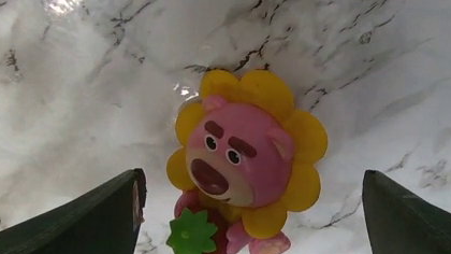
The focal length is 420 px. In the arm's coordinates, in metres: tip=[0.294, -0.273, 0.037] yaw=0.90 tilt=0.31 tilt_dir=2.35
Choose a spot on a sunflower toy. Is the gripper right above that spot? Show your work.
Sunflower toy: pixel (242, 169)
Where the gripper would land: (252, 178)
Error right in the picture ≈ -0.002 m
Error up in the picture ≈ 0.017 m
Picture right, in the arm's axes = (cos(yaw), sin(yaw)) = (cos(0.90), sin(0.90)) = (0.622, 0.783)
Picture up, in the arm's axes = (-sin(yaw), cos(yaw)) = (-0.783, 0.622)
Move = error right × picture right + error up × picture up = -0.002 × (0.622, 0.783) + 0.017 × (-0.783, 0.622) = (-0.015, 0.009) m
New position = tip + move = (0.294, -0.273) + (-0.015, 0.009) = (0.279, -0.264) m
Length of the move = √((-0.015)² + 0.009²) = 0.017 m
Lined up (within 0.02 m)? 0.017 < 0.02, so yes
